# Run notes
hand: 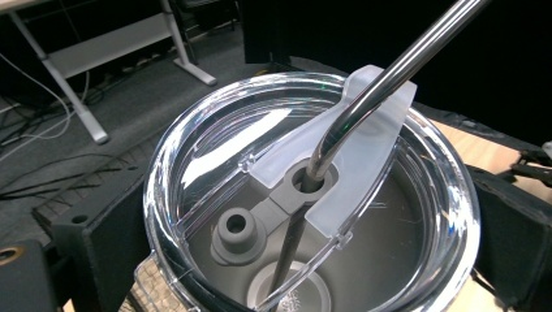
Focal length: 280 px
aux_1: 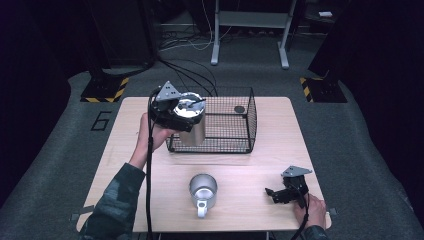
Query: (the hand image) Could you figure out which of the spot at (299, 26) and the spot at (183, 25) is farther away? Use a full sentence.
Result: Of the spot at (299, 26) and the spot at (183, 25), the camera is farther from the spot at (183, 25).
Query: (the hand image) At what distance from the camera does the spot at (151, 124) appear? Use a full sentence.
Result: Relative to the camera, the spot at (151, 124) sits at a depth of 163 cm.
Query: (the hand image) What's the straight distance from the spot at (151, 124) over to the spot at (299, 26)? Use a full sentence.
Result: The direct distance between the spot at (151, 124) and the spot at (299, 26) works out to 98 cm.
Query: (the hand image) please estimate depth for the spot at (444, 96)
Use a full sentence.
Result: From where the picture was taken, the spot at (444, 96) is about 101 cm away.
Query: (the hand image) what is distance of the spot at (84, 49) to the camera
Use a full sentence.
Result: The camera is separated from the spot at (84, 49) by 164 cm.
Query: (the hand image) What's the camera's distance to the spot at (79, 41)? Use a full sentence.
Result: Measured from the camera, the spot at (79, 41) is 166 cm away.
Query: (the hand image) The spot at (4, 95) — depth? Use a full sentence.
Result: Judging by eye, the spot at (4, 95) is 165 cm from the camera.
